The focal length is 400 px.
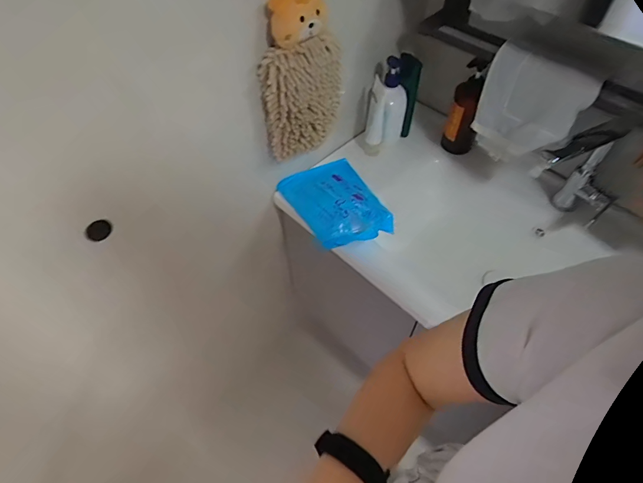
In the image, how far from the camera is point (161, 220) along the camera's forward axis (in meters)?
1.28

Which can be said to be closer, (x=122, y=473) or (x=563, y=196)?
(x=563, y=196)

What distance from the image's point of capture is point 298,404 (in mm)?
1503

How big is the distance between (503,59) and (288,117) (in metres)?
0.40

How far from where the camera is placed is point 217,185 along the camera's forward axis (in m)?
1.25

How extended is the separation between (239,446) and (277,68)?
133.2 cm

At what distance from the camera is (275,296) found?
4.671 ft

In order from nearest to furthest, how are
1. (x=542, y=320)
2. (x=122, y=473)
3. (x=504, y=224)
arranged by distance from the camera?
(x=542, y=320)
(x=504, y=224)
(x=122, y=473)

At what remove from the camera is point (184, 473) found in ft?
4.54

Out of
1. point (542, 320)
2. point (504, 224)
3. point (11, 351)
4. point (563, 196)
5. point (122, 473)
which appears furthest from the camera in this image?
point (122, 473)

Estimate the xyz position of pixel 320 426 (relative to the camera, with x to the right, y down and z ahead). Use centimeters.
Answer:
(-0.3, 69.3, 149.1)

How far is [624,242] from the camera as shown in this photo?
2.647 feet

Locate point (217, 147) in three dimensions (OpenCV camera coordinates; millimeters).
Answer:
(-303, -272, 1156)

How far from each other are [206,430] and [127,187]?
888mm

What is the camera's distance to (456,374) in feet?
1.23

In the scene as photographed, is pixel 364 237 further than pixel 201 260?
No

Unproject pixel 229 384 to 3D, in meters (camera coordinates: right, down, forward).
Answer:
(-0.342, 0.527, 1.472)

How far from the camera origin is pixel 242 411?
1472 millimetres

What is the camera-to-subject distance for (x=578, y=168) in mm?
794

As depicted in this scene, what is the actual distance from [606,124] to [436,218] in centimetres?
40.7

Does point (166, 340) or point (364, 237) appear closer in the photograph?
point (364, 237)

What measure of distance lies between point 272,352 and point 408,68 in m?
1.06

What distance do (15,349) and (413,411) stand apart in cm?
123.9
